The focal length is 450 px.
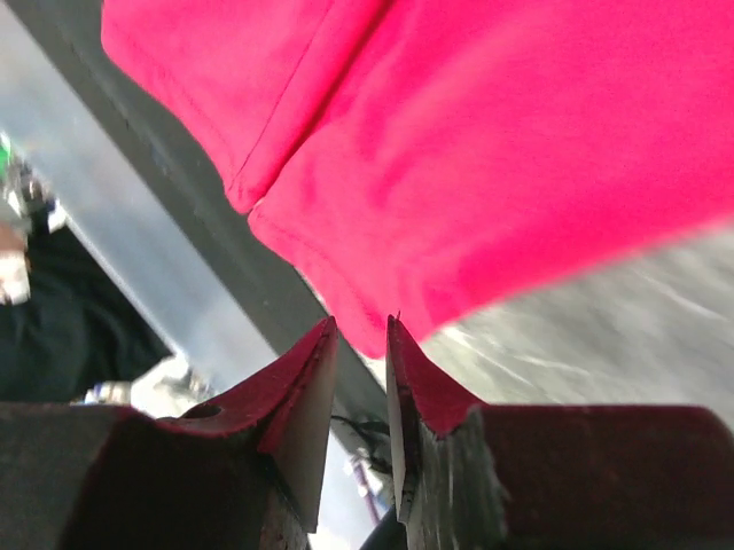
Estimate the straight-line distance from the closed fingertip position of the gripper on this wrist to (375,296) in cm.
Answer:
7.7

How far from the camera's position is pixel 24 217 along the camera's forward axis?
0.749m

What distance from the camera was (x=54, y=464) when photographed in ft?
0.103

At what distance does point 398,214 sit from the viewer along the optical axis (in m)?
0.176

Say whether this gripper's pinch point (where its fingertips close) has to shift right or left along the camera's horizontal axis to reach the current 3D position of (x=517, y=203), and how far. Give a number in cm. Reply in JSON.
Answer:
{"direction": "right", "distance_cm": 4.9}

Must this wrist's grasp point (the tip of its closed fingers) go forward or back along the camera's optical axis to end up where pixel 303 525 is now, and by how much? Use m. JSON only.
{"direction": "back", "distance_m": 0.053}

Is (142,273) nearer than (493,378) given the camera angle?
No

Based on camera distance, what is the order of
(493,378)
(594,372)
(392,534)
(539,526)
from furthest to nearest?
(392,534) > (493,378) > (594,372) > (539,526)

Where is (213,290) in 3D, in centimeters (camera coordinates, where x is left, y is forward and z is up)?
(14.2, 39.3, -1.5)

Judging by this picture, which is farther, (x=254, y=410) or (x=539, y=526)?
(x=254, y=410)

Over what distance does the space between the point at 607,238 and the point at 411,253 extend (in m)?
0.079

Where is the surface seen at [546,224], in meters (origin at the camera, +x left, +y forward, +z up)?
(-0.051, 0.136, 0.015)

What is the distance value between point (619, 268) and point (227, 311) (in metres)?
0.341

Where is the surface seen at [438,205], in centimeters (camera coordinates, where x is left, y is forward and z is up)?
(-2.2, 16.0, 2.4)

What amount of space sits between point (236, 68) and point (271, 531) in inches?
7.01

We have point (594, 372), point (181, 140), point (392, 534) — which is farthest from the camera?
point (392, 534)

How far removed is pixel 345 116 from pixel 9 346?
870 mm

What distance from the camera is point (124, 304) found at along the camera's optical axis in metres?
0.841

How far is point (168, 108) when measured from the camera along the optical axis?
23.7 cm

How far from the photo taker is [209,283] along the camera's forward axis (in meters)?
0.389

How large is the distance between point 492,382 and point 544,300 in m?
0.063

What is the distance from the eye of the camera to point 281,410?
0.078m

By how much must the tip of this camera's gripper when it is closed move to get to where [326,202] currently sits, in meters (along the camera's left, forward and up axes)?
(0.017, 0.050, 0.050)

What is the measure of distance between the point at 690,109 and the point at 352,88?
0.101 metres

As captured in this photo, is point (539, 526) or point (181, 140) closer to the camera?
point (539, 526)

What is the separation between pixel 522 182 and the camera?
0.133 m

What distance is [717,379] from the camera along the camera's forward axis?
13.1 cm
